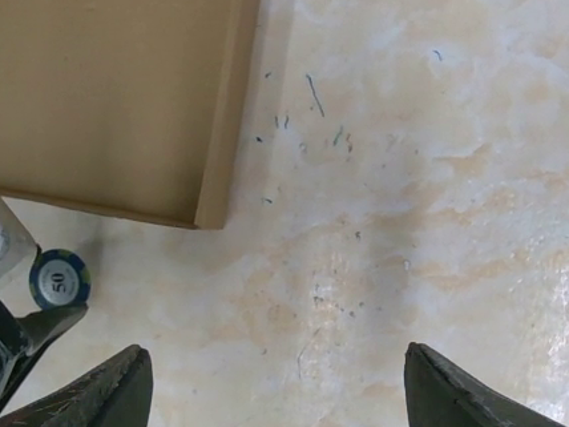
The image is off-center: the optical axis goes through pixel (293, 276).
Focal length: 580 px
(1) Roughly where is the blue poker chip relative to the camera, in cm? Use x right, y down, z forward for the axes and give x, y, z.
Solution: (-13.5, -0.3, 33.2)
